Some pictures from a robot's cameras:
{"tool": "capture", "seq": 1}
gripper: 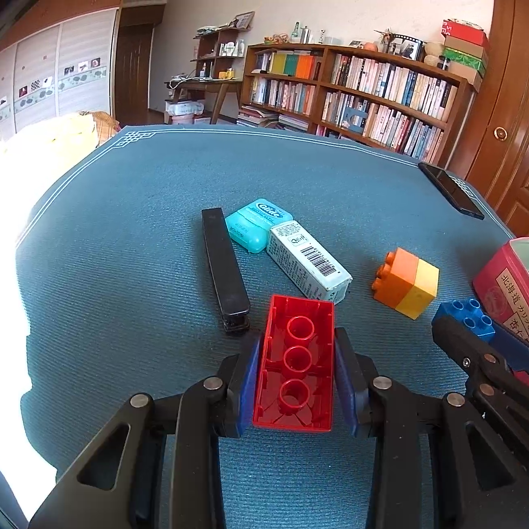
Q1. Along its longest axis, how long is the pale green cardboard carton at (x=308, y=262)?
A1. 2.7 inches

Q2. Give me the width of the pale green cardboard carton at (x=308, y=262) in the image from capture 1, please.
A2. 1.2 inches

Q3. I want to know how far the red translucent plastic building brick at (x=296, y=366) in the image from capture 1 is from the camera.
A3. 4.2 inches

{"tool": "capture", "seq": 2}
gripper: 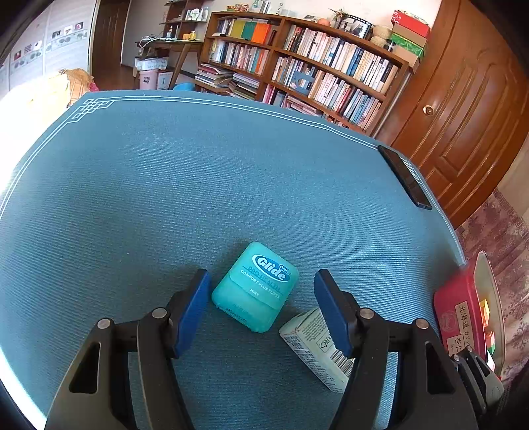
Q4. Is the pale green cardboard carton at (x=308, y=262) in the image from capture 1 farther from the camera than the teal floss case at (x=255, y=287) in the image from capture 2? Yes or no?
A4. yes

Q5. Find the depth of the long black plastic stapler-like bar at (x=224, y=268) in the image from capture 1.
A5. 5.5 inches

